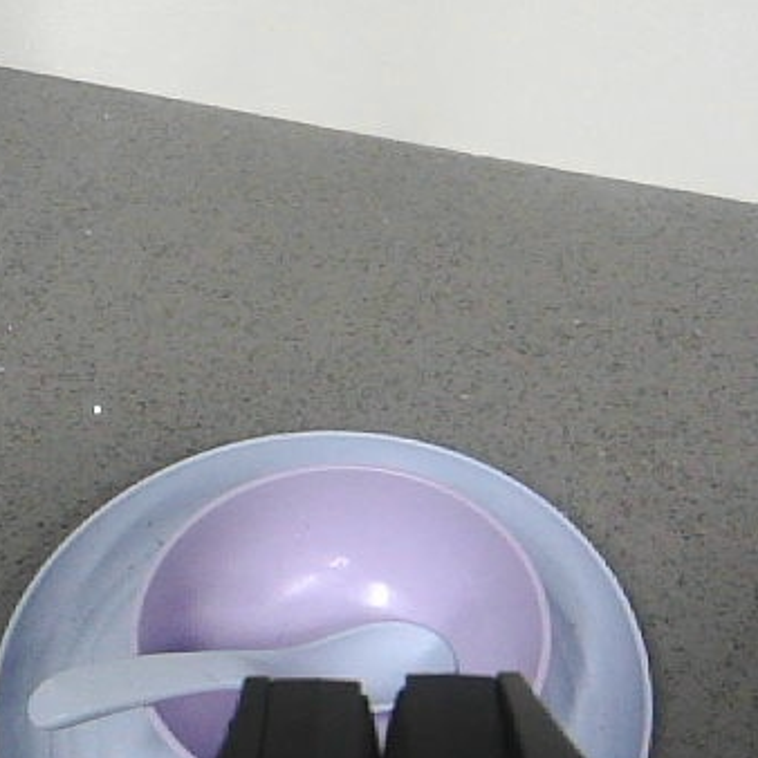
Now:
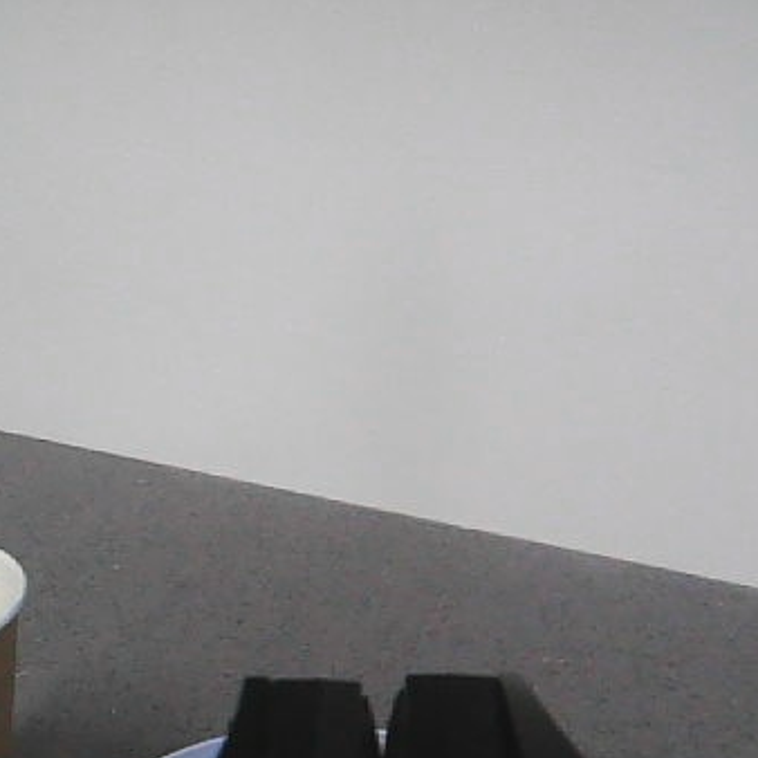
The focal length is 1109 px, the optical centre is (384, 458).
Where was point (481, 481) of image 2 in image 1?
[491, 100]
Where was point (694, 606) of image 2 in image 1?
[728, 242]
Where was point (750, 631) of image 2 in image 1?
out of view
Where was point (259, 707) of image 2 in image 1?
on the gripper
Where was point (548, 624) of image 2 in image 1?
[563, 276]
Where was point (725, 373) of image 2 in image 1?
out of view
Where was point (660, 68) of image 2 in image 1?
out of view
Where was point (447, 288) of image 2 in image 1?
out of view
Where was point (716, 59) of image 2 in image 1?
out of view
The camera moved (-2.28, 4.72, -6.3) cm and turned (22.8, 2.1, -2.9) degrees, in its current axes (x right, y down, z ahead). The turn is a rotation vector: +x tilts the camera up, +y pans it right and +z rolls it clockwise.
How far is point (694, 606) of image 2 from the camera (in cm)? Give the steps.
In image 1: (728, 242)
Lens distortion: small
With the camera's turn undone = (728, 242) rotated by (-22.8, -2.1, 2.9) degrees = (684, 706)
Disparity in y = 706 - 606 = 100 px
Pixels from centre = 706 - 458 = 248 px
Depth = (focal length × move down - pixels from centre × move ahead) / disparity = (1109 × 4.72 - 248 × (-6.3)) / 100 = (5234.48 - (-1562.4)) / 100 = 6796.88 / 100 = 68.0 cm
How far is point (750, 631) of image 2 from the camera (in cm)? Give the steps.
In image 1: out of view, so can't triangulate
Estimated depth ≈ 64.7 cm
